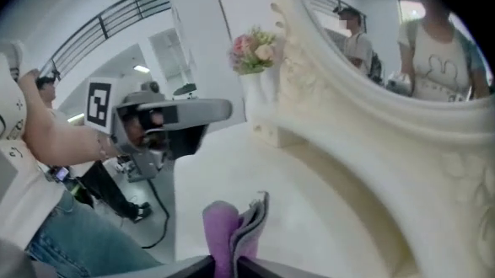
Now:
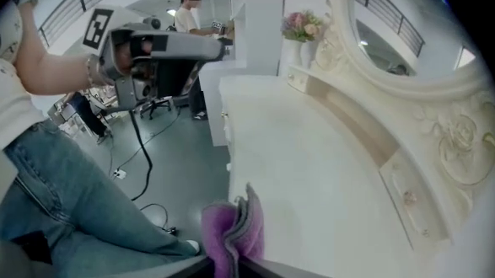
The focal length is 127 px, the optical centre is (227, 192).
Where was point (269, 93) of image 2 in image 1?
[230, 169]
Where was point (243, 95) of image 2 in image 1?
[196, 188]
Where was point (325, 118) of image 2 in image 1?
[312, 203]
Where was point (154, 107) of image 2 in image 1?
hidden
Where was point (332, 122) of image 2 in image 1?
[324, 207]
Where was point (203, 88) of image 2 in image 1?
hidden
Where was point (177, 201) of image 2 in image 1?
hidden
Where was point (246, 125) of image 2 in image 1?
hidden
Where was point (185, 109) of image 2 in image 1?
hidden
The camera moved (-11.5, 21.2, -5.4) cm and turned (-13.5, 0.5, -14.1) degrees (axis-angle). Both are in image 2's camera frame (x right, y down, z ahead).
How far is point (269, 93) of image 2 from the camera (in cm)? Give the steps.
Match in image 1: (230, 169)
Lens distortion: too large to triangulate
Depth ≈ 35.9 cm
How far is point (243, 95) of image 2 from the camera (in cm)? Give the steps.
Match in image 1: (196, 188)
Lens distortion: too large to triangulate
Depth ≈ 34.5 cm
